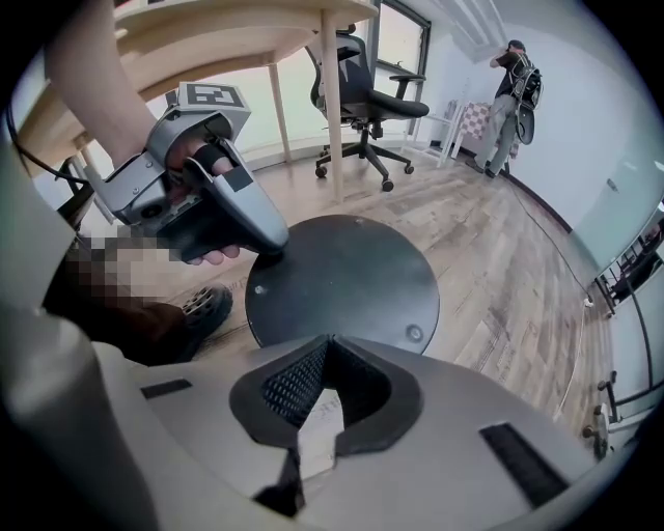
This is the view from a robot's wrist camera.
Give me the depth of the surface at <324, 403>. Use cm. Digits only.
26.4
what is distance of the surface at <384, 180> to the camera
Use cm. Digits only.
74.0
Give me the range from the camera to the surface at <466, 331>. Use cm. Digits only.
34.3
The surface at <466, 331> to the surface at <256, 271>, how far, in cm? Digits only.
53.2
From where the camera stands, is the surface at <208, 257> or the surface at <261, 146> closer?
surface at <208, 257>
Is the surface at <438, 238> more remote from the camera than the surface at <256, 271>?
Yes
